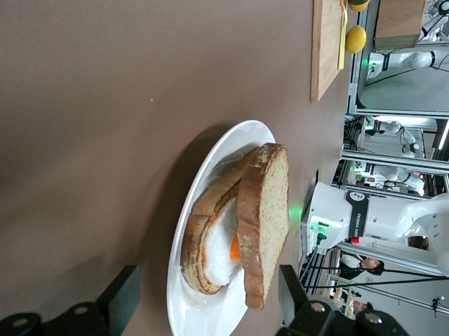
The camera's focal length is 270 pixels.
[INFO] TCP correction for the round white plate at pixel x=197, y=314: left: 0.6 inches; down: 3.0 inches
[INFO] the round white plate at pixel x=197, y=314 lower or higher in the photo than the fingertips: lower
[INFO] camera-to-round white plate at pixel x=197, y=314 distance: 9.6 inches
